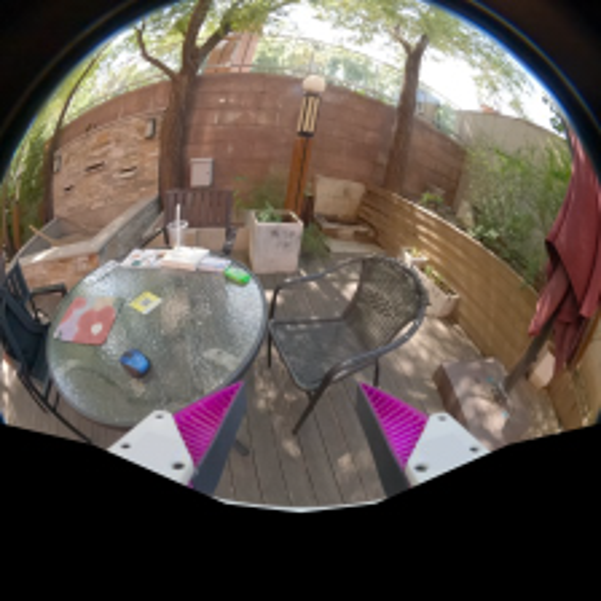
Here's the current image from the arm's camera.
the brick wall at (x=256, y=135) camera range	2.82 metres
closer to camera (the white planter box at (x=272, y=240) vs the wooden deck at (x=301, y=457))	The wooden deck
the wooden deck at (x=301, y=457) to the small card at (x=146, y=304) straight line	0.94 metres
